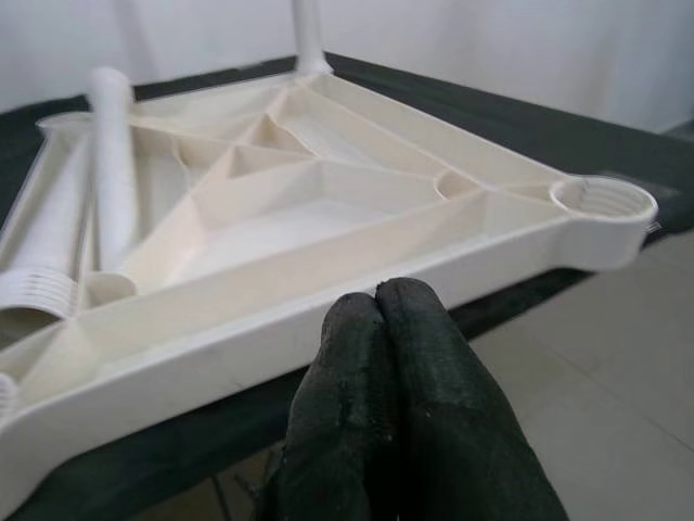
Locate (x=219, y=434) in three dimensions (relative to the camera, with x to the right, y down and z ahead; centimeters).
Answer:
(-4.9, 6.6, 16.8)

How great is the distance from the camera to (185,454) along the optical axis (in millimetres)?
164

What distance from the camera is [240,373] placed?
0.552 ft

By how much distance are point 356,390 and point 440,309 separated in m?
0.026

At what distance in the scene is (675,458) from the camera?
0.819 metres

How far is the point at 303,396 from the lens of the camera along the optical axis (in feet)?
0.218

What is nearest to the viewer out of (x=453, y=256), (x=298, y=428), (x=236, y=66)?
(x=298, y=428)

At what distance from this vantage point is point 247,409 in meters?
0.173

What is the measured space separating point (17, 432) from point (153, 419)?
0.131ft

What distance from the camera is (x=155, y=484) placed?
16.0cm

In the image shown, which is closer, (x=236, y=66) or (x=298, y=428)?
(x=298, y=428)

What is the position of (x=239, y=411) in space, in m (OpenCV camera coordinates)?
(-0.043, 0.059, 0.173)

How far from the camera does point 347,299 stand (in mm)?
88

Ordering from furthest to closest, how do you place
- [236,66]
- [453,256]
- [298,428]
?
1. [236,66]
2. [453,256]
3. [298,428]

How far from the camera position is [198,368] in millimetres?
160

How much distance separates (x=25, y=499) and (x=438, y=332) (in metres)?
0.162

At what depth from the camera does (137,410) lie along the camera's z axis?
157mm

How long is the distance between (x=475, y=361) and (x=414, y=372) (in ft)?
0.034

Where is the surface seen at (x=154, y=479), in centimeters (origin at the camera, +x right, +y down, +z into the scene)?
(-7.0, 7.9, 16.0)

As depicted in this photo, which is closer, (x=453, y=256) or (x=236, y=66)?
(x=453, y=256)

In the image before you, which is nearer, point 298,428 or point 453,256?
point 298,428

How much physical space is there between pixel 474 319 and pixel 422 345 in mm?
143

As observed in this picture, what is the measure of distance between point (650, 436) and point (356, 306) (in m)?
1.006
